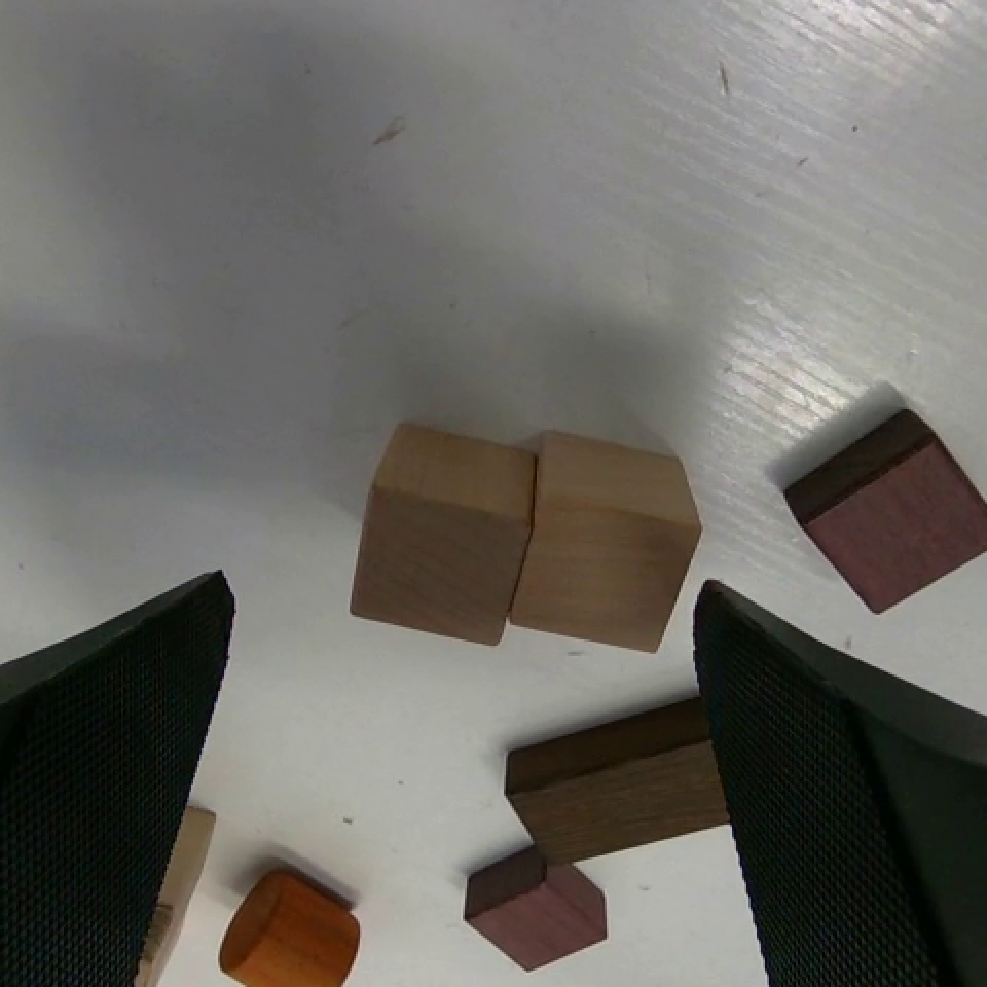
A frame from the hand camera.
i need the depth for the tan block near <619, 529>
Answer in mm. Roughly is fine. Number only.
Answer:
146
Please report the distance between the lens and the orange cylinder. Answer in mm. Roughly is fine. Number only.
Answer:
221
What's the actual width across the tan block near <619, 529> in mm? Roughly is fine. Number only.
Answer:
29
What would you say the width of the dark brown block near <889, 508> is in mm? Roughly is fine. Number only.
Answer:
29
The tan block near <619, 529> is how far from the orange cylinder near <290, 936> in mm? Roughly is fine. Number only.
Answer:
159
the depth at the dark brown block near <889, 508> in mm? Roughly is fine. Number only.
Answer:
156
